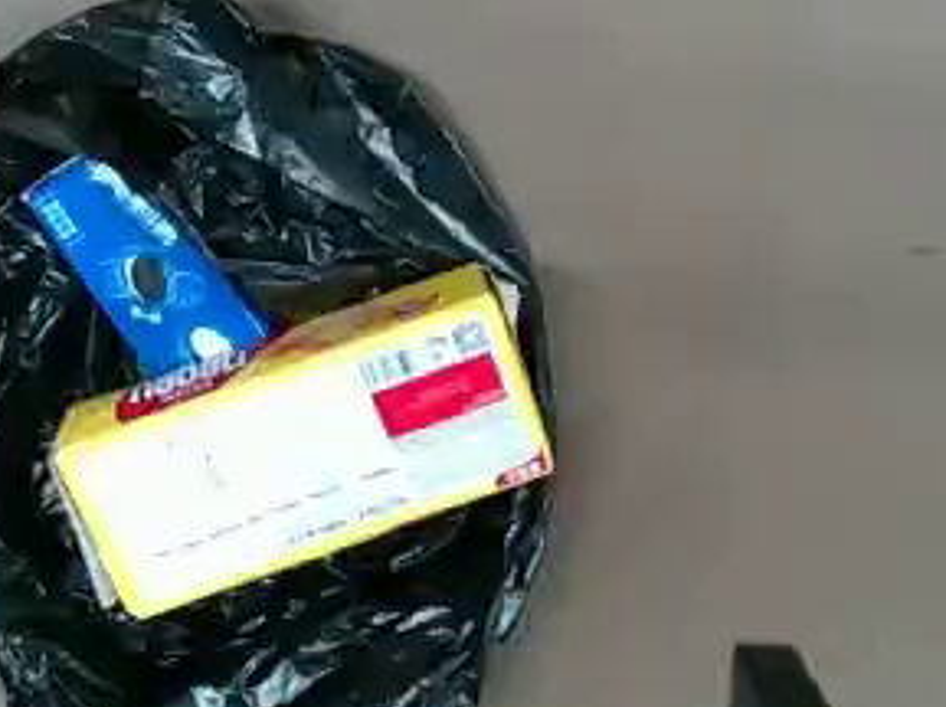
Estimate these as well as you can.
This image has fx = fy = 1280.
To get to the yellow box at column 217, row 476, does the blue packet need to travel up or down in the frame?
down
Compared with the black bag at column 306, row 692, is the blue packet down or up in the picture?
up
In which direction, left or right, would the black bag at column 306, row 692 need to slide to be horizontally centred in this wrist-camera image?
right
is the black bag at column 306, row 692 left or right of the blue packet in this picture?
right
